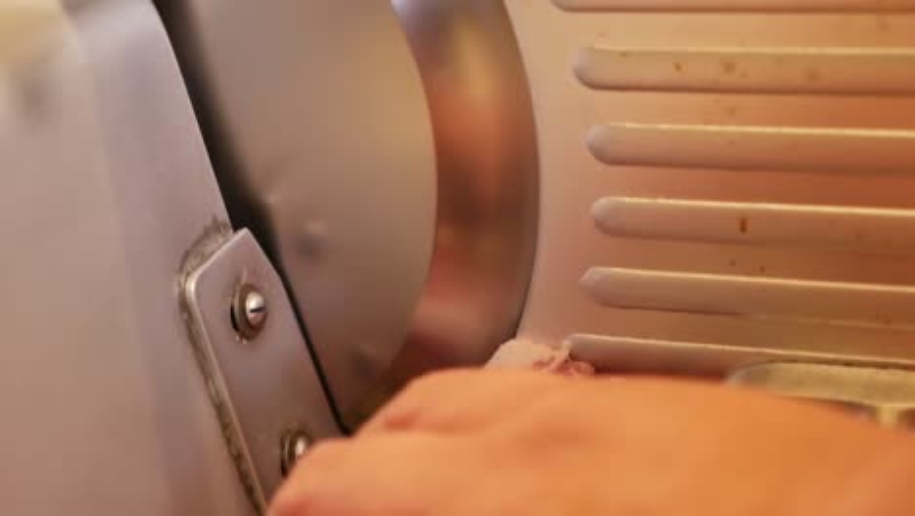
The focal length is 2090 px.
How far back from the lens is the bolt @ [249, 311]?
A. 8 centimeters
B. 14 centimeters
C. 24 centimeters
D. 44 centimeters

D. 44 centimeters

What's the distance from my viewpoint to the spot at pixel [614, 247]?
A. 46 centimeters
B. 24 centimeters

A. 46 centimeters

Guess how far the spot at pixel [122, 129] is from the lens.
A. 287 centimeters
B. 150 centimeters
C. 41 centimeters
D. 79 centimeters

C. 41 centimeters

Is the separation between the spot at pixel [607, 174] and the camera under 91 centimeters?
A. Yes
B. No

A. Yes

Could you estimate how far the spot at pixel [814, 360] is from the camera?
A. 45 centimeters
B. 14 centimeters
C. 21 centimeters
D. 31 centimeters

A. 45 centimeters

